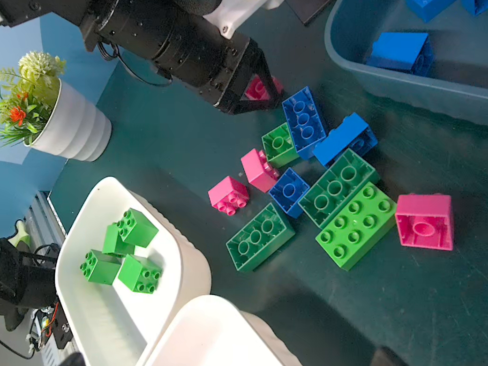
[request] For the small pink lego @ (x=424, y=218) to reach the location of the green brick @ (x=268, y=229), what distances along the camera's left/right, up/down and forward/back are needed?
[reply] Left: 3.7 in; down: 0.7 in; forward: 3.6 in.
[request] Is the green brick @ (x=268, y=229) narrow enough to be grasped by fingers that can open only to 3 in? (Y/N)
[reply] Y.
